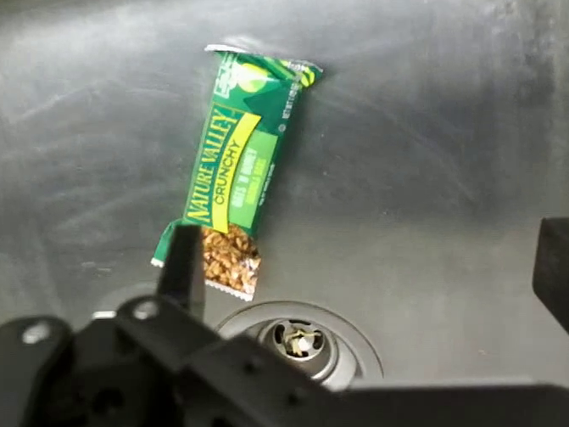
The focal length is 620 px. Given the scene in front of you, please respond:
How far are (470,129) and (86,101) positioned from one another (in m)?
0.20

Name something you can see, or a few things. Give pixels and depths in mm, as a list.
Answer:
- packet (240, 148): 309 mm
- drain (298, 342): 380 mm

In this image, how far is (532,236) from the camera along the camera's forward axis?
0.33 meters

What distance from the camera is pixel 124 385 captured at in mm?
107

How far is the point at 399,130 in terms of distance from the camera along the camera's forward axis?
12.54 inches

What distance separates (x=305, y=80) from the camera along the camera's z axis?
309 mm

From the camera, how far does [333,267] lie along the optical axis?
35.6cm

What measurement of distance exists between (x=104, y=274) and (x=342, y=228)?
0.474ft

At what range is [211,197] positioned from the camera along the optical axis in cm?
32.0

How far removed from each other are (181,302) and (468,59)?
22.9 centimetres

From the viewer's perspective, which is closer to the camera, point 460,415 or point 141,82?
point 460,415

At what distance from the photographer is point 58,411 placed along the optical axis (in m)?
0.10

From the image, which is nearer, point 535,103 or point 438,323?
point 535,103

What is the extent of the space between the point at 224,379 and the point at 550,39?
26.2cm

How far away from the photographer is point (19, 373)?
0.10 meters

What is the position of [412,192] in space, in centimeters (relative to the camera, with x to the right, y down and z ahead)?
(6.7, -1.2, 33.1)

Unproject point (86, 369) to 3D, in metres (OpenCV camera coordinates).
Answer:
(-0.033, 0.026, 0.103)

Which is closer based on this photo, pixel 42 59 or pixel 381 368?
pixel 42 59
